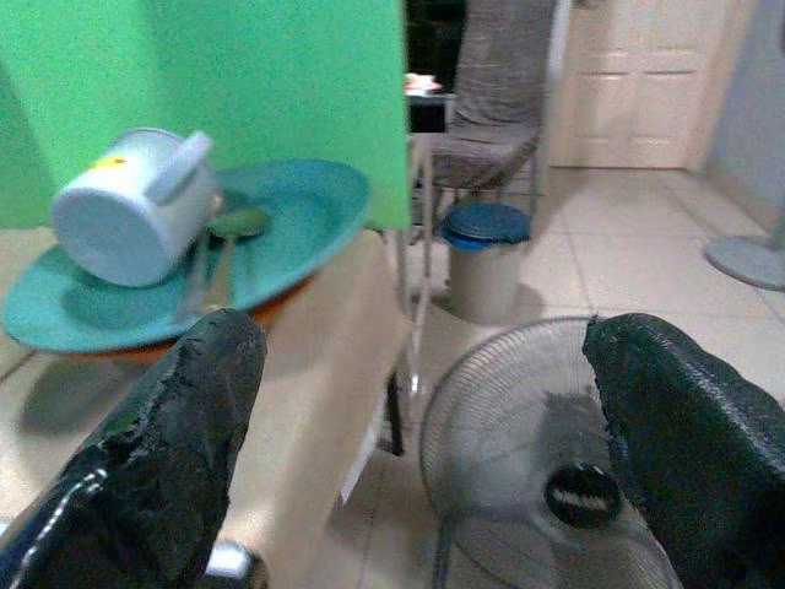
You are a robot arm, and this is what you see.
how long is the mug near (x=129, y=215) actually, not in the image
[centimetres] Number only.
10.5
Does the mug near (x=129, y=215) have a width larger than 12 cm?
nope
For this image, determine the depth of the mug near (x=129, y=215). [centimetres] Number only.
27.4
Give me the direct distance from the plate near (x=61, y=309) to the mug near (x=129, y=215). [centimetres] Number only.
6.9
